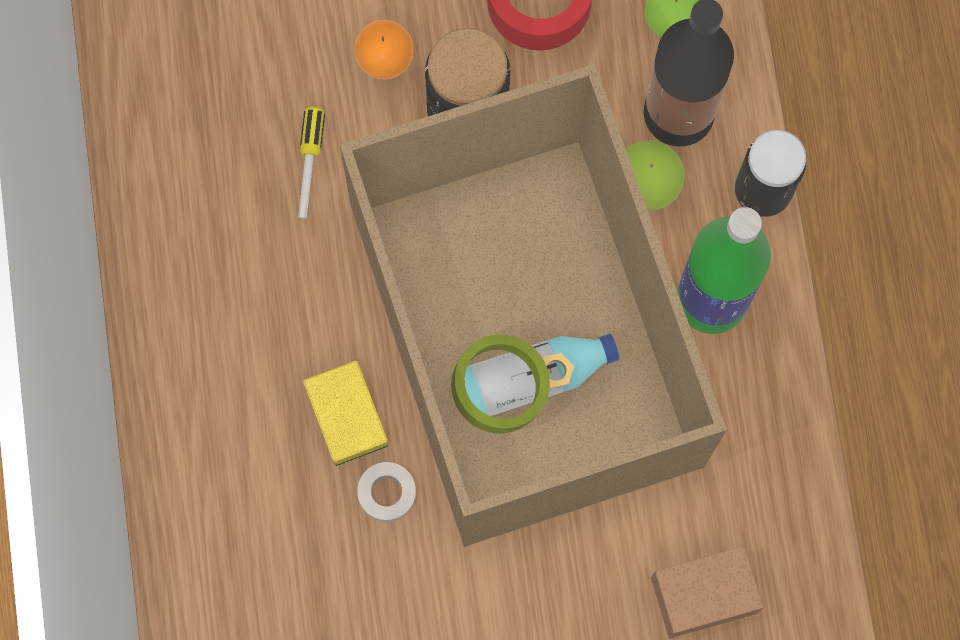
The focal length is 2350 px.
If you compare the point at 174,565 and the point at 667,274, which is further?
the point at 174,565

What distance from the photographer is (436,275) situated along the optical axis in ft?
8.066

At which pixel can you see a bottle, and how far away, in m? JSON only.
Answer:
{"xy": [517, 380], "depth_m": 2.378}

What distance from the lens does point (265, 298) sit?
8.056 feet

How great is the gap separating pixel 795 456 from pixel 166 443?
648mm

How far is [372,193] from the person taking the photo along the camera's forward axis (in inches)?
95.46

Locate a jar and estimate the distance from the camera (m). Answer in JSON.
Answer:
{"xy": [465, 70], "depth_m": 2.357}

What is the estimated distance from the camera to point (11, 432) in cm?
184.7

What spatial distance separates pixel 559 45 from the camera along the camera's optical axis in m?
2.514

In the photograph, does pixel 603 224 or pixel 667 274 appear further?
pixel 603 224

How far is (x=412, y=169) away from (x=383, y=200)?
8.5 cm

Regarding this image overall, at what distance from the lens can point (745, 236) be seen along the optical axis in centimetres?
216.1

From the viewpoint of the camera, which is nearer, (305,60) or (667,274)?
(667,274)

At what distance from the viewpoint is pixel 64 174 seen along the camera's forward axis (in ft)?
7.498

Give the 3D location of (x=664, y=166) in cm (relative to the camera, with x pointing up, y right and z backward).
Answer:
(15.8, 19.0, -242.0)

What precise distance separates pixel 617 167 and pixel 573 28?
0.258 m

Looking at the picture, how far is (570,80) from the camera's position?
2279mm

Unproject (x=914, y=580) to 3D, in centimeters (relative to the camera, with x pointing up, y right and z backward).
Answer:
(-35.4, 59.1, -319.6)

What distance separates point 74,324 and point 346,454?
33.0 cm
